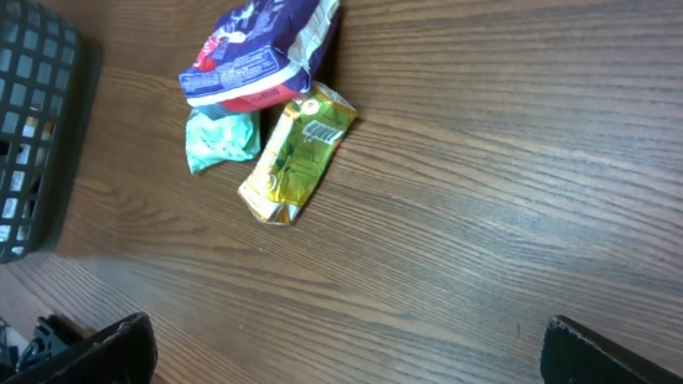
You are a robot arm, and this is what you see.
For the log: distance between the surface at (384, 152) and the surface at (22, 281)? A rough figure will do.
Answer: 63 cm
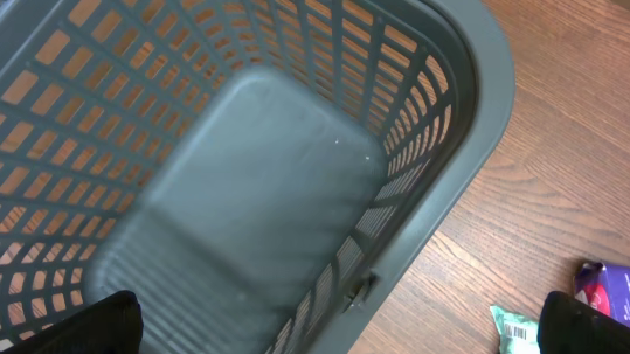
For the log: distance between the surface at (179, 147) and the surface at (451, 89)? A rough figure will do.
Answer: 36 cm
